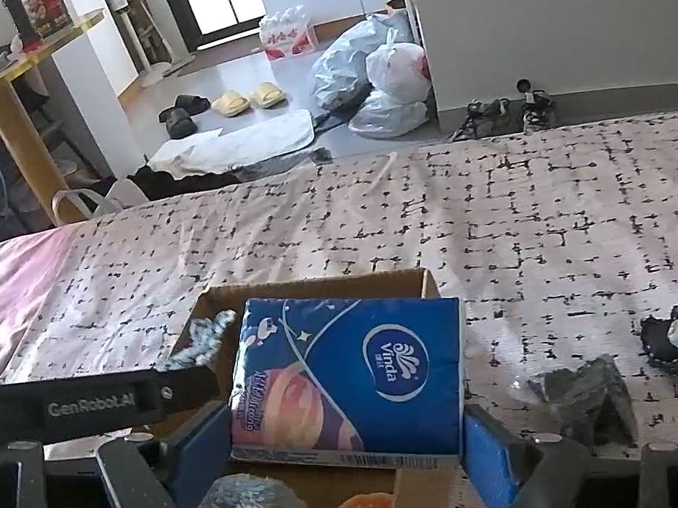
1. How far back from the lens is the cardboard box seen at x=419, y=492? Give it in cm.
21.8 centimetres
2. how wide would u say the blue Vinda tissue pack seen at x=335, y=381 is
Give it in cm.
6.2 centimetres
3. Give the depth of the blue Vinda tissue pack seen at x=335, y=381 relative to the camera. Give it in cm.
13.8 centimetres
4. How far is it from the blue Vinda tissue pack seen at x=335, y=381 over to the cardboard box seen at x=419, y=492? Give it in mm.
109 millimetres
